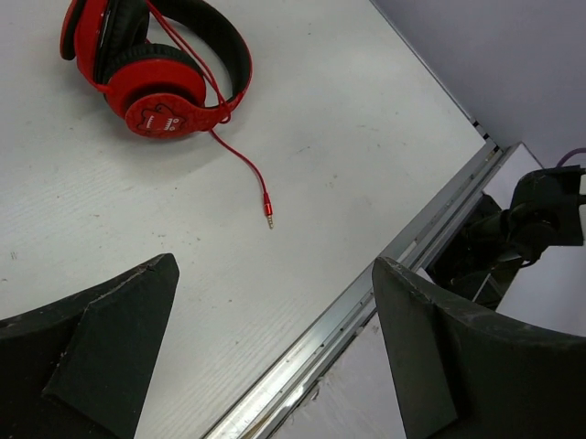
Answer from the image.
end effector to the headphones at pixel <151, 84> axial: 195 millimeters
